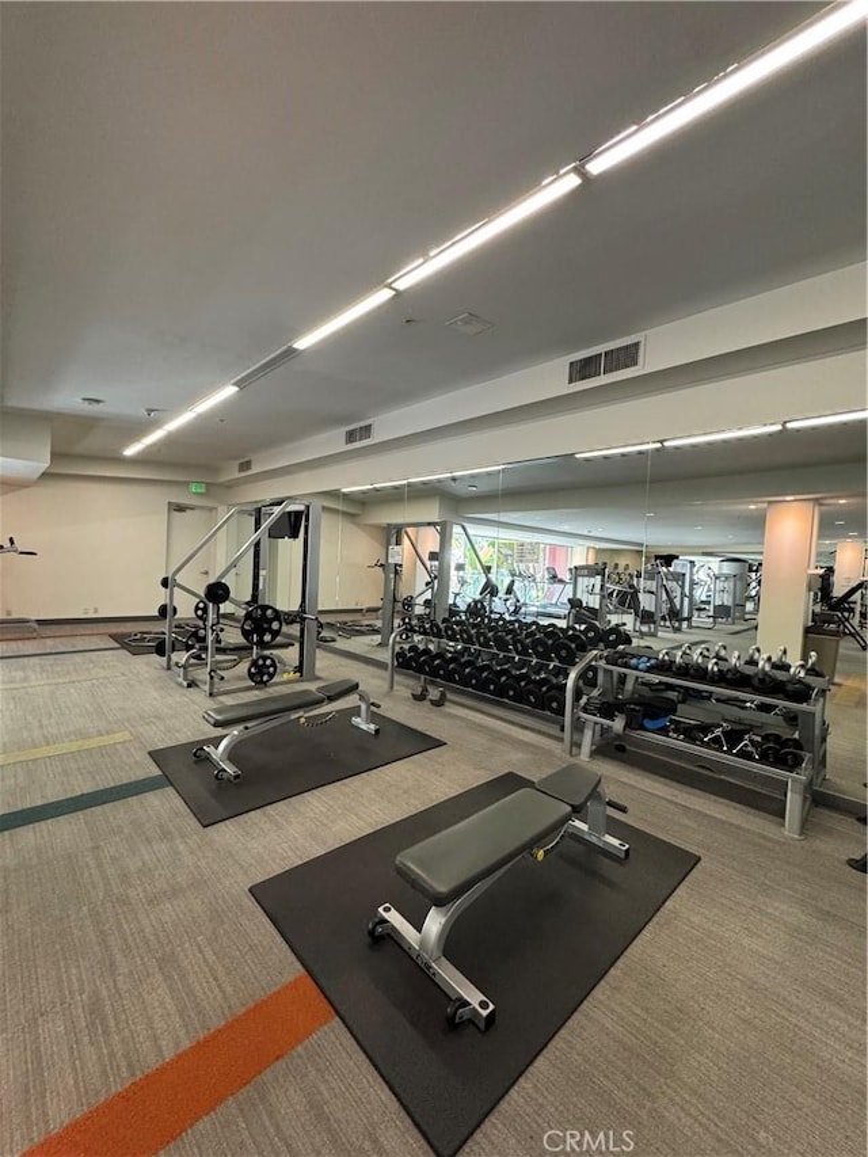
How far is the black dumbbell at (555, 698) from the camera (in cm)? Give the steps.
Edge pixels: (556, 683), (555, 716)
Real size ≈ 26.8 cm
Size in pixels = √((556 - 555)² + (716 - 683)²) = 33 px
Focal length ≈ 490 px
Depth = focal length · real size / size in pixels = 490 · 26.8 / 33 = 397.9 cm
